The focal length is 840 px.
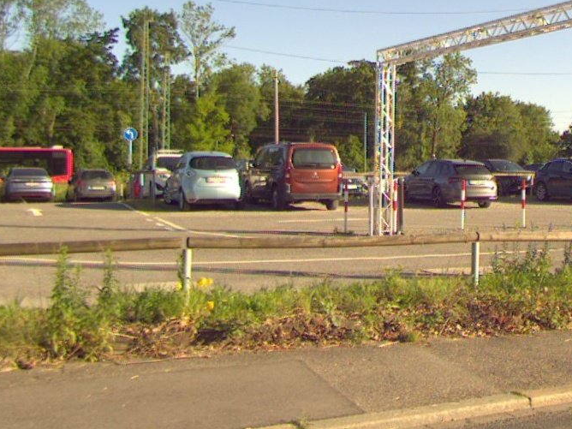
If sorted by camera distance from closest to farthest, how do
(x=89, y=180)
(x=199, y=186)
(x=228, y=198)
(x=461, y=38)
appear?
(x=461, y=38) → (x=199, y=186) → (x=228, y=198) → (x=89, y=180)

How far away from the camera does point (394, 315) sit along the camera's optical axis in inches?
308

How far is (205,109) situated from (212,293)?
138ft

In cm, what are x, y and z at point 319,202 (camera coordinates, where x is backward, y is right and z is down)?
(-2254, 95, -31)

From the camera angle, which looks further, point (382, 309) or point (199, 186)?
point (199, 186)

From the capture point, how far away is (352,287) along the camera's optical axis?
27.6ft

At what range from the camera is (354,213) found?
1895 cm

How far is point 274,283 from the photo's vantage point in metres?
8.71

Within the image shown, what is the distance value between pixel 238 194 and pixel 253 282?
1381 centimetres

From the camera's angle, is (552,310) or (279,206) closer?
(552,310)

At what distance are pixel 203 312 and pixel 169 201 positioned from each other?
16528 mm

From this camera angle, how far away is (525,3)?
37.6 feet

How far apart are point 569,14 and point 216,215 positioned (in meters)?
10.0

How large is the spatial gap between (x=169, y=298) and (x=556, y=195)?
66.4 ft

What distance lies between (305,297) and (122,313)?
1.65m

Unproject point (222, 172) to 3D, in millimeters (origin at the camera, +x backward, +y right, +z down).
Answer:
(-23221, -1636, -1107)

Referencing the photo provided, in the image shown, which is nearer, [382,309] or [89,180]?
[382,309]

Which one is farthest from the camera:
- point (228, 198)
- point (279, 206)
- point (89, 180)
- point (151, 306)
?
point (89, 180)

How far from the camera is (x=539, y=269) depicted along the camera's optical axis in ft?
30.1

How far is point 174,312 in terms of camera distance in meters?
7.47

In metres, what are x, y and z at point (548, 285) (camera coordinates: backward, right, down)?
(-8.60, 2.76, 0.73)

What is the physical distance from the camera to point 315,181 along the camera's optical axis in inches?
915

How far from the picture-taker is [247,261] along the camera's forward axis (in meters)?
11.6
